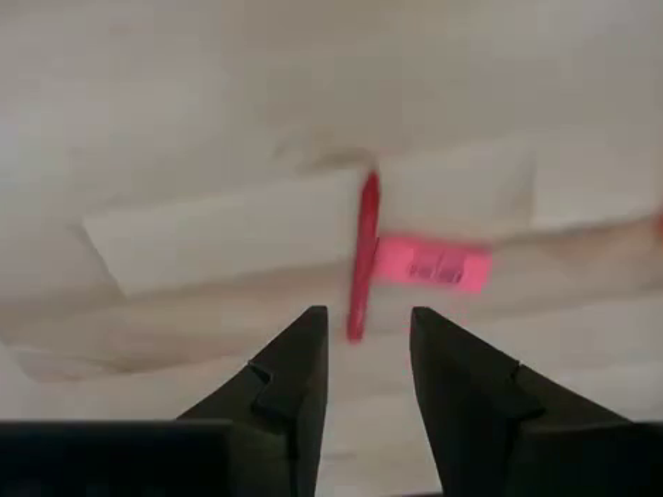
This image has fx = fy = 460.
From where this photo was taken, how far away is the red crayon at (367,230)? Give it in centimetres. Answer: Depth: 19.0 centimetres.
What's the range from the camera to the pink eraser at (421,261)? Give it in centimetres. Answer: Approximately 19.9 centimetres.
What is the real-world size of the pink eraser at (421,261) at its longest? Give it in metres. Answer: I'd guess 0.050 metres.
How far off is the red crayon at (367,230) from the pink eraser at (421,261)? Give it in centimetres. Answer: About 2.9 centimetres, straight-line.
